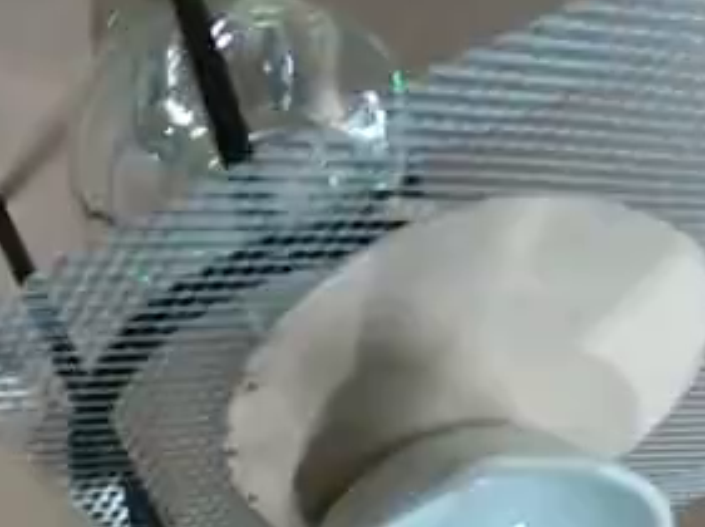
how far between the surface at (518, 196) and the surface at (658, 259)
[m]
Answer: 0.028 m
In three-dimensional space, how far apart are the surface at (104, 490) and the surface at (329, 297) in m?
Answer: 0.050 m
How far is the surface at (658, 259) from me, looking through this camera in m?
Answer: 0.146 m
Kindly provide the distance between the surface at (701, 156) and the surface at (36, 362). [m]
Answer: 0.096 m
